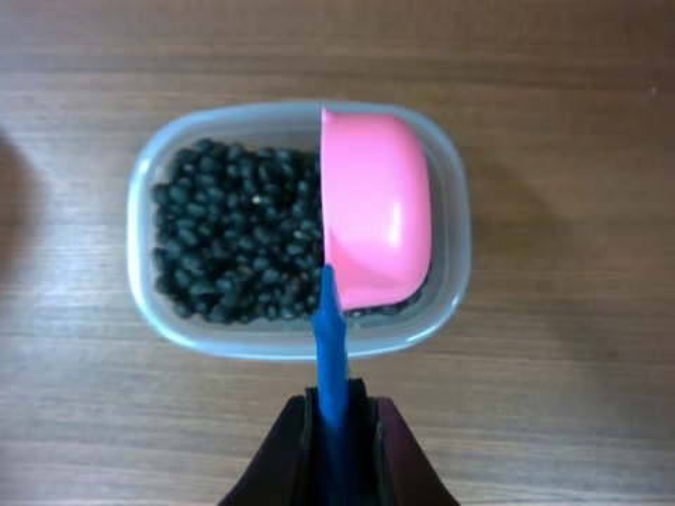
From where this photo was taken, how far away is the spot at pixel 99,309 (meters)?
0.285
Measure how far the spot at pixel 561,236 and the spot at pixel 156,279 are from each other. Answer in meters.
0.235
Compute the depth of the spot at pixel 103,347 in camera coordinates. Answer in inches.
11.1
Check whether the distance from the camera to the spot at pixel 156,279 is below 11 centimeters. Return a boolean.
False
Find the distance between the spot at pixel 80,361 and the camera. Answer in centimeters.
28.3
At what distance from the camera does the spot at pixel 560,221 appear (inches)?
11.1
